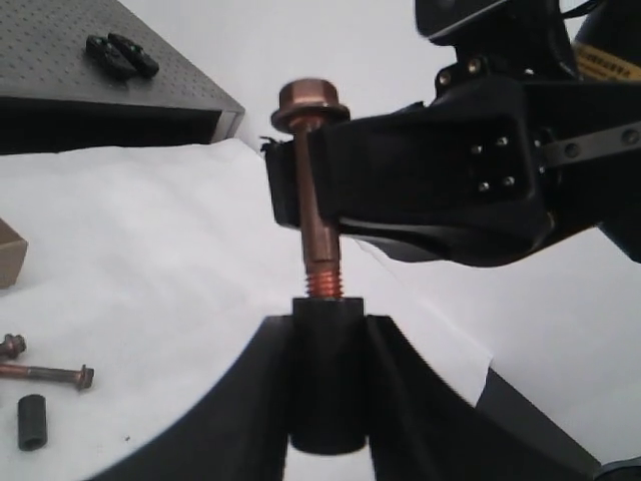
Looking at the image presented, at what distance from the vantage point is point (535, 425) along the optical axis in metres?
0.726

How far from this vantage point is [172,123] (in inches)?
32.89

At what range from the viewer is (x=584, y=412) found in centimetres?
74.7

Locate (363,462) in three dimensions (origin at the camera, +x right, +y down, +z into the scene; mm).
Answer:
(42, 244, 499)

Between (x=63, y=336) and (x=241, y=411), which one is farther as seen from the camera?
(x=63, y=336)

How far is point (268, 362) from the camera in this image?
0.091 meters

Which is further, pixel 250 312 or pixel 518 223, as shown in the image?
pixel 250 312

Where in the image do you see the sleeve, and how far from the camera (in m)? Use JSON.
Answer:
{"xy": [326, 401], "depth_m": 0.102}

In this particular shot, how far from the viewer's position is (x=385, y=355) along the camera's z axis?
9.4 centimetres

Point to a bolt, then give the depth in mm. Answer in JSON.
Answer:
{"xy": [318, 241], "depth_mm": 122}

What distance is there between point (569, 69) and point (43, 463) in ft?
1.306

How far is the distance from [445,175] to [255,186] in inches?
28.66

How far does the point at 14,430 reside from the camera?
1.165 ft

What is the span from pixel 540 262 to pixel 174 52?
0.788 m

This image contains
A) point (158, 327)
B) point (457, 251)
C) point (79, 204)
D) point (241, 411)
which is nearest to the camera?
point (241, 411)

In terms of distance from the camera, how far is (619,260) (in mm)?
688

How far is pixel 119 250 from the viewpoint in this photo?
1.828 ft

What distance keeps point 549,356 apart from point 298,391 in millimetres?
761

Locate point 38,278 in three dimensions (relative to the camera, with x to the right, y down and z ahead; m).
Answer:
(-0.267, 0.056, 0.471)
